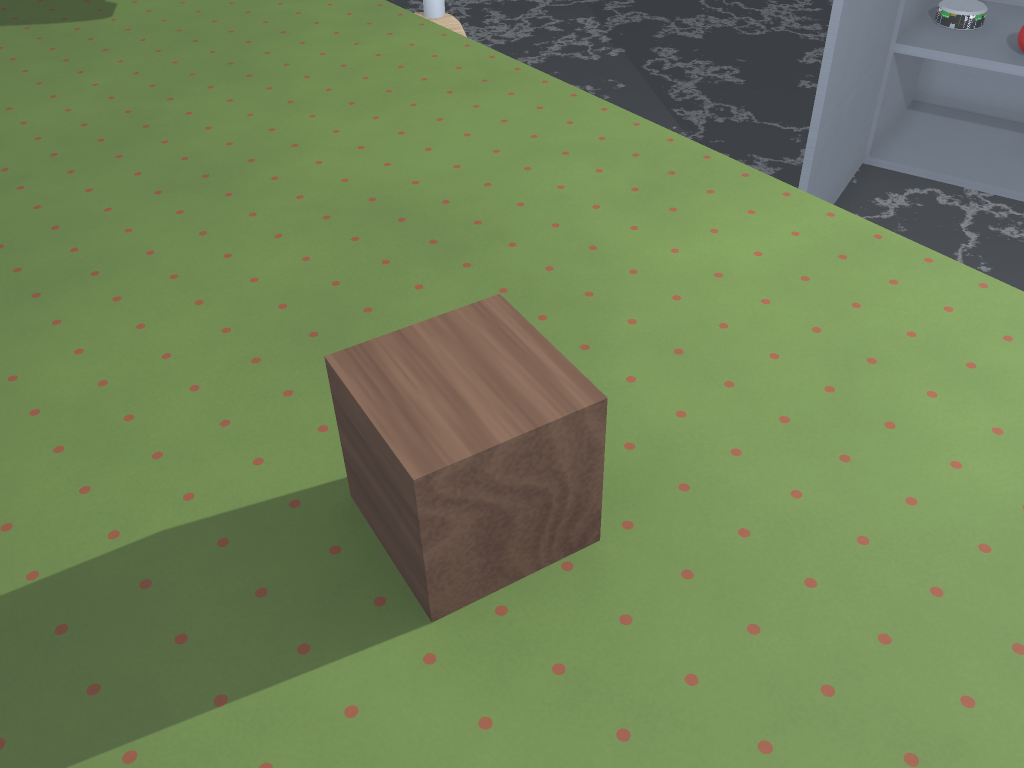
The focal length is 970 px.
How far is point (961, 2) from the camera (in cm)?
179.0
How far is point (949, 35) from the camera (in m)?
1.761
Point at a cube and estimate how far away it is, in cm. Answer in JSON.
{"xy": [470, 450], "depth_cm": 16.3}
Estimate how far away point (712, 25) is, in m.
2.481
